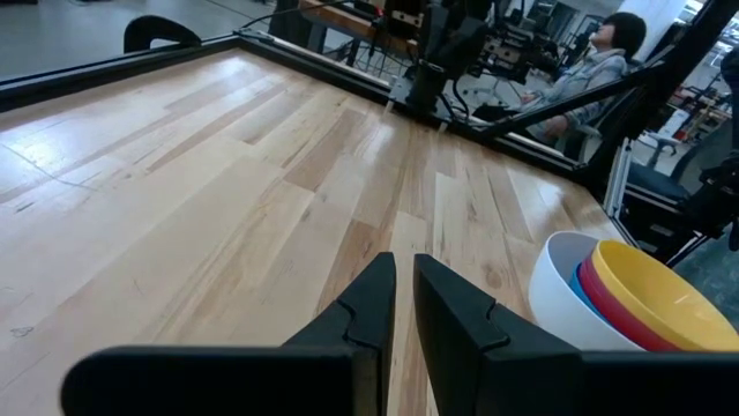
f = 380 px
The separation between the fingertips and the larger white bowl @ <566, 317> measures 9.2 in.
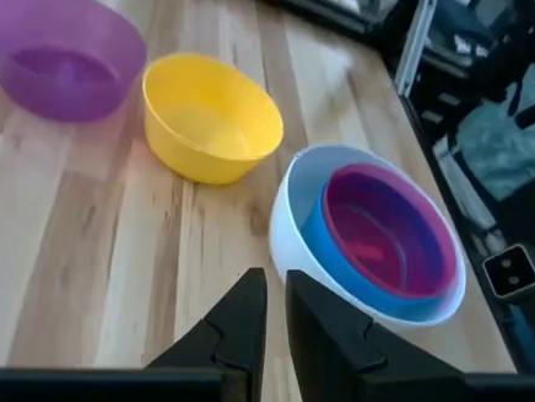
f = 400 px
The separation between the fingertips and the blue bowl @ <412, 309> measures 8.5 in.
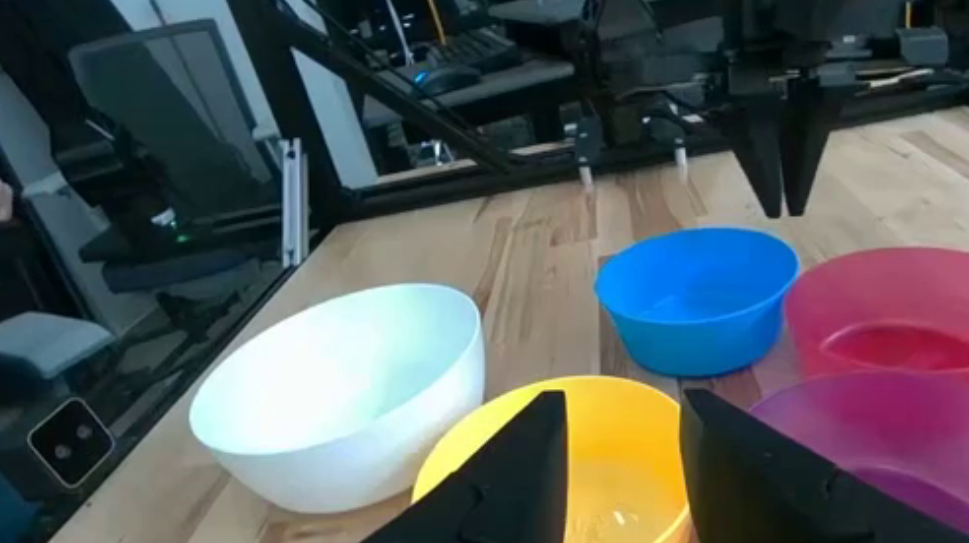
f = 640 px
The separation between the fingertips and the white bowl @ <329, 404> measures 13.0 in.
